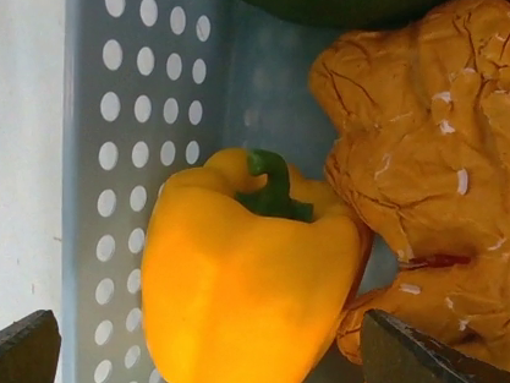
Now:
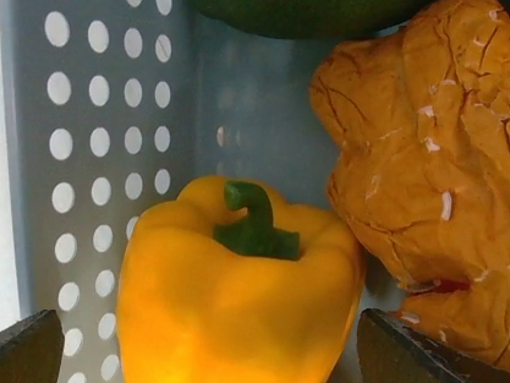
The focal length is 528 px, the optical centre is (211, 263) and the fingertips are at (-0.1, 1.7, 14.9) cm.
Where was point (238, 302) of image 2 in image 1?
[254, 258]
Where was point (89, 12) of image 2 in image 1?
out of view
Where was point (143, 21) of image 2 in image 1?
[188, 1]
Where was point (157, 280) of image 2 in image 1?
[181, 238]
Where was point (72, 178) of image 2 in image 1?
[117, 139]
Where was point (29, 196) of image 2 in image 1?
[81, 150]
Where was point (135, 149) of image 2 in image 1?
[171, 119]
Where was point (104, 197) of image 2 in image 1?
[142, 160]
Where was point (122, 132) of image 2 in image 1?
[162, 102]
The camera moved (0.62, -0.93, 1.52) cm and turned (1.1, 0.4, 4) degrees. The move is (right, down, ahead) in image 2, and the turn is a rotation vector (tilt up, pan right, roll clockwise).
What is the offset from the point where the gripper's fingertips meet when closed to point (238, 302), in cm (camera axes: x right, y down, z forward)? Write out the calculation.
In image 1: (254, 258)
Lens distortion: small
Without the rotation = (254, 258) rotated by (-1.1, -0.4, -4) degrees = (250, 265)
Parallax in y = 265 - 302 = -37 px
Pixels from centre = 265 - 263 = 2 px
Depth = (focal length * move down - pixels from centre * move ahead) / parallax = (528 * (-0.93) - 2 * 1.52) / (-37) = (-491.04 - 3.04) / (-37) = -494.08 / (-37) = 13.4 cm
Right of the camera = (x - centre x) * depth / focal length = (238 - 211) * 13.4 / 528 = 0.7 cm
Down from the camera = (y - centre y) * depth / focal length = (302 - 263) * 13.4 / 528 = 1.0 cm
Offset = (right, down, depth) - fingertips = (0.7, 1.0, 13.4) - (-0.1, 1.7, 14.9) = (0.8, -0.7, -1.5) cm
Would closing now pinch that exact spot? maybe
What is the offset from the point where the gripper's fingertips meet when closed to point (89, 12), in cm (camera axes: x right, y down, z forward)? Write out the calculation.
In image 1: out of view, so can't triangulate
Depth ~ 14.6 cm
Right of the camera = (x - centre x) * depth / focal length = (89 - 211) * 14.6 / 528 = -3.4 cm
Down from the camera = (y - centre y) * depth / focal length = (12 - 263) * 14.6 / 528 = -6.9 cm
Offset = (right, down, depth) - fingertips = (-3.4, -6.9, 14.6) - (-0.1, 1.7, 14.9) = (-3.3, -8.6, -0.3) cm
Would closing now pinch that exact spot? no
